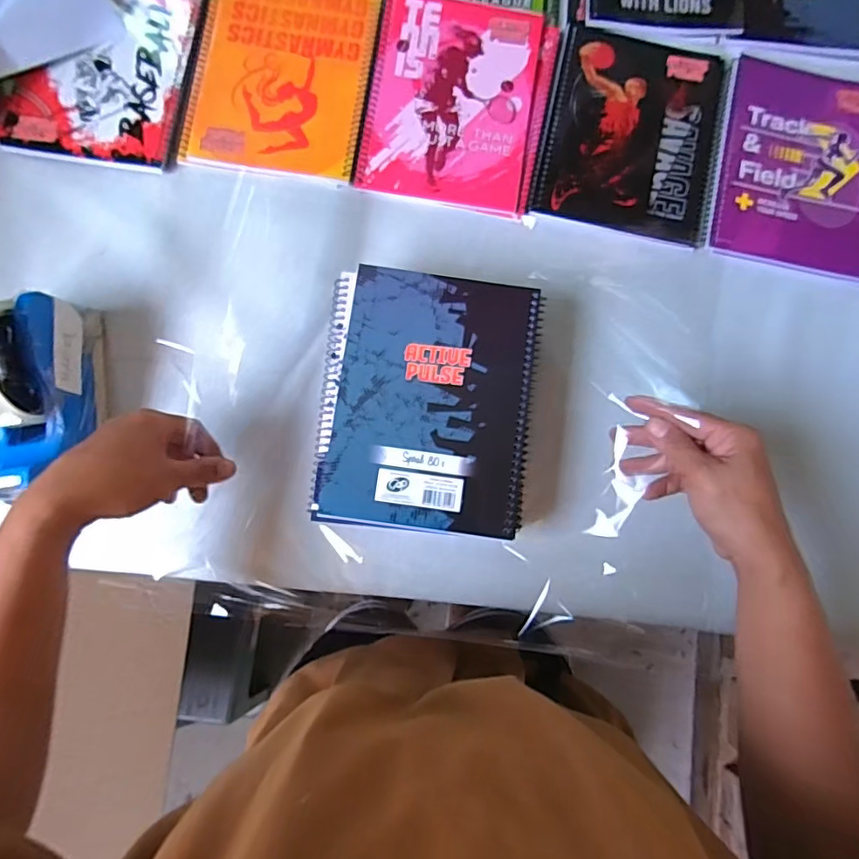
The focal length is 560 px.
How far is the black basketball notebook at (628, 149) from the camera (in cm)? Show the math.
Opposite edges: (654, 43), (611, 230)
Real span ≈ 17.6 cm
Span in the image = √((654 - 611)² + (230 - 43)²) = 192 px
Distance from the camera = focal length · real span / span in the image = 560 · 17.6 / 192 = 51.3 cm
